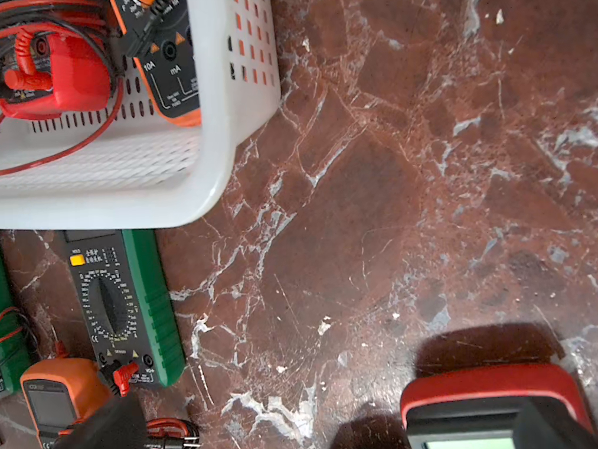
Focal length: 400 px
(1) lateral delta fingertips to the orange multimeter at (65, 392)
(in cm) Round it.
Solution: Should be 22 centimetres to the left.
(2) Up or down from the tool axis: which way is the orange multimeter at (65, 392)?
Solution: The gripper should go down.
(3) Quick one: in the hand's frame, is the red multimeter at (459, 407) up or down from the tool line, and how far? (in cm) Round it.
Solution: You'd move 9 centimetres down.
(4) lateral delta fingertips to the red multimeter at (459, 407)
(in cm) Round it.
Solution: Should be 7 centimetres to the right.
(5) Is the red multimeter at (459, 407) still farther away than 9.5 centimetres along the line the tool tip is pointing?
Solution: no
